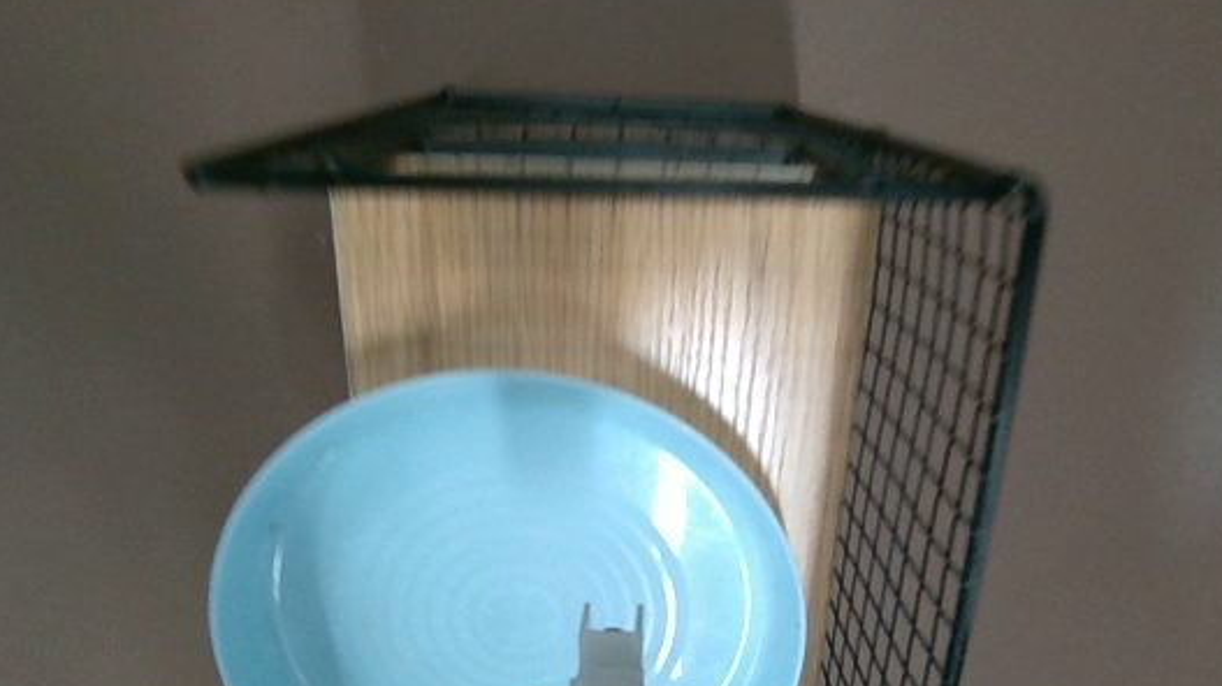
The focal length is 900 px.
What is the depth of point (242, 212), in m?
0.394
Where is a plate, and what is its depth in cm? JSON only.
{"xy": [413, 555], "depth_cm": 28.6}
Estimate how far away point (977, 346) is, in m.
0.239
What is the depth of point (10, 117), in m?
0.374
